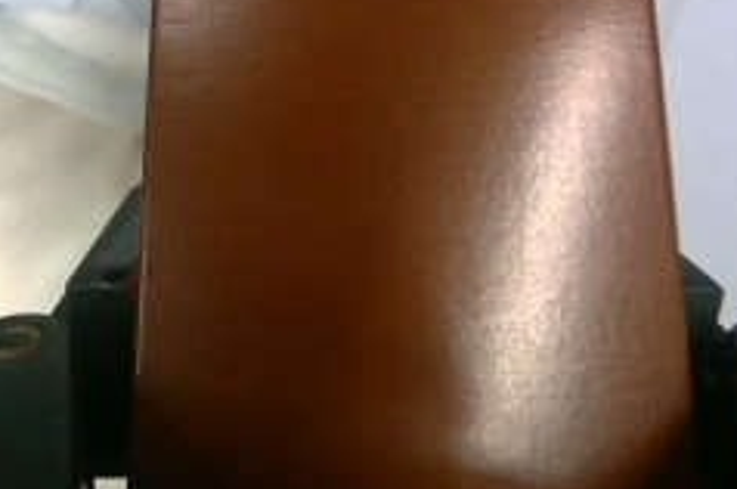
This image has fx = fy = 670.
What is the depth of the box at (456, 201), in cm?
7.4
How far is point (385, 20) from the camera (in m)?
0.077
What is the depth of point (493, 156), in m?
0.074
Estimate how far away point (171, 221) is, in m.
0.073
